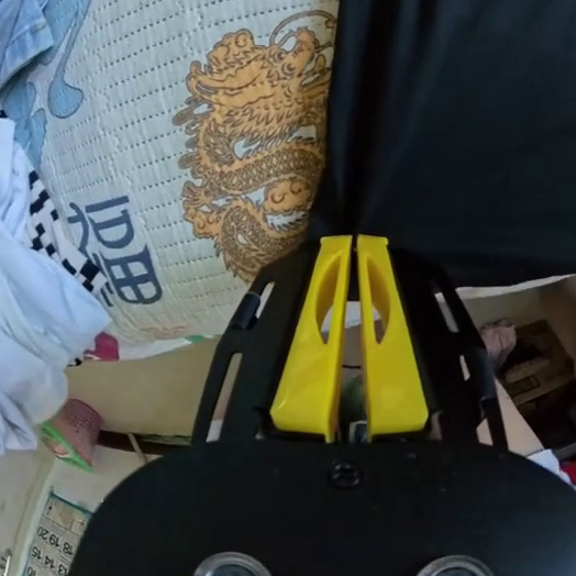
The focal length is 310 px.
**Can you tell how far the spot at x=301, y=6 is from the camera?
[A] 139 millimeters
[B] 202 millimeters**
[A] 139 millimeters

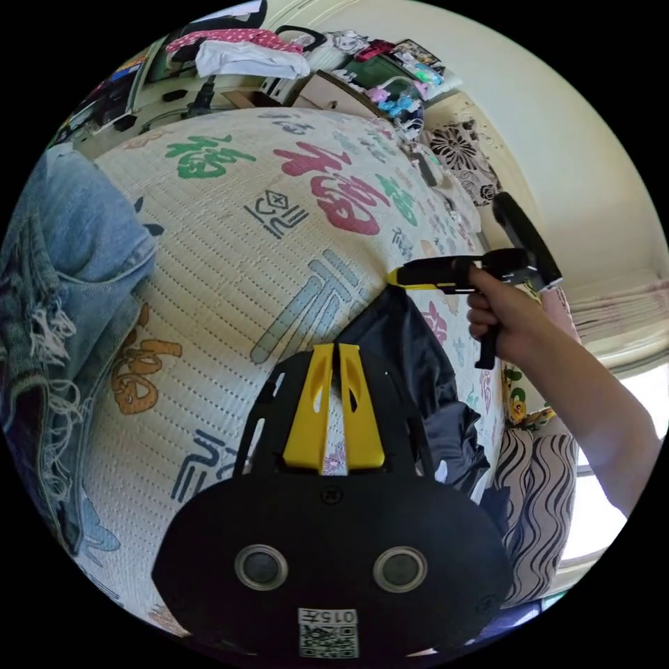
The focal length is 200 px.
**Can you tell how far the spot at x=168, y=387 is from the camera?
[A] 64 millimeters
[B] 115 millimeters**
[B] 115 millimeters

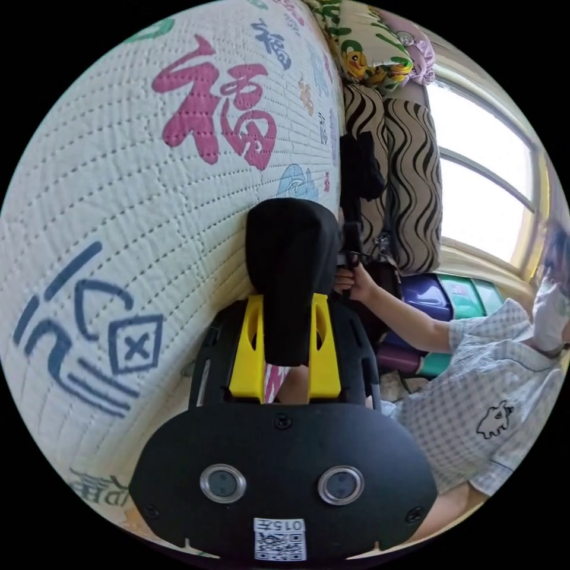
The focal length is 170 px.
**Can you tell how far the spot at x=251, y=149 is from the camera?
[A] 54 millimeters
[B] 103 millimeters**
[B] 103 millimeters

